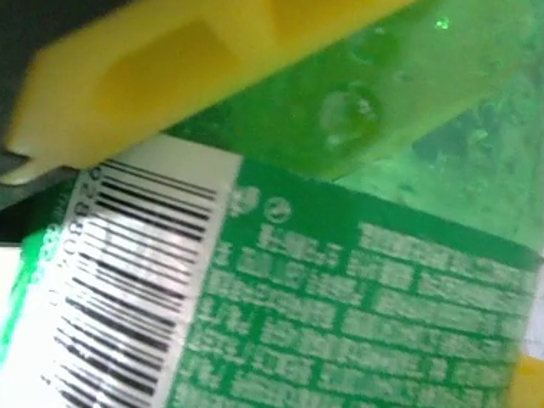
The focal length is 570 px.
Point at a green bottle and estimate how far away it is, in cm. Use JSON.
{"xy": [233, 322], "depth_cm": 5.4}
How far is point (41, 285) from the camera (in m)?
0.06
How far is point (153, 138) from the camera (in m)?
0.06
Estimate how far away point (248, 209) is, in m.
0.05
